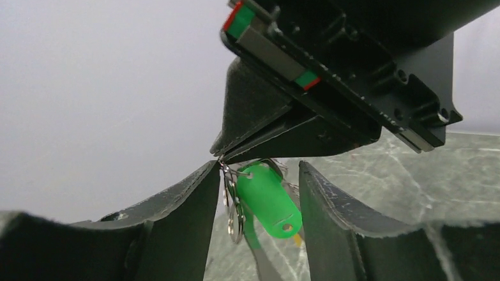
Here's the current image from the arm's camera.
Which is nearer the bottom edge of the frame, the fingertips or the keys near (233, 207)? the keys near (233, 207)
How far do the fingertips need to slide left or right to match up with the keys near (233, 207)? left by 0.013 m
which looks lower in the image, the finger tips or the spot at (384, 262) the spot at (384, 262)
